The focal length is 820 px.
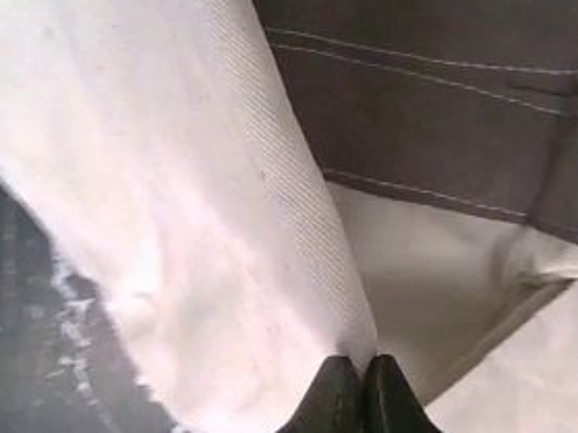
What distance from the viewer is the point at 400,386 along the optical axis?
0.120 m

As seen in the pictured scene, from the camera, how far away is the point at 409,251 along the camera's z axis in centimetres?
23.9

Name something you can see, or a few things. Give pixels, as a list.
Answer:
- overlapping gloves (212,114)
- floppy cream-white fabric glove (129,114)

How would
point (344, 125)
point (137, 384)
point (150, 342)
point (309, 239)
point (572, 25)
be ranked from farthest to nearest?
point (137, 384) → point (150, 342) → point (344, 125) → point (572, 25) → point (309, 239)

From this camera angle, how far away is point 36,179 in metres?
0.250

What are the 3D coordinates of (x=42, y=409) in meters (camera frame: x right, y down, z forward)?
(-0.089, 0.070, 0.301)

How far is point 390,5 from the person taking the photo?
0.725ft

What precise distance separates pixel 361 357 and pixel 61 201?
0.429 feet

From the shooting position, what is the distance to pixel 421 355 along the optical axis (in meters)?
0.245

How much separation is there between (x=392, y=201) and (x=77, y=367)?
0.429 feet

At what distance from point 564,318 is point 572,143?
0.050 m

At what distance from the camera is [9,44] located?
0.234 meters

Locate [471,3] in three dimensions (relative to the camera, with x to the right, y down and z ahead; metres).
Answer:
(0.049, -0.057, 0.216)

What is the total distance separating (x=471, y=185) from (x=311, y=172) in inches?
3.24

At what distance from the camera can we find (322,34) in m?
0.227

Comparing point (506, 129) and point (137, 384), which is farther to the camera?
point (137, 384)

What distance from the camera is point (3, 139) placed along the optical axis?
0.250m

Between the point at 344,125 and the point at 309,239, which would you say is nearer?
the point at 309,239
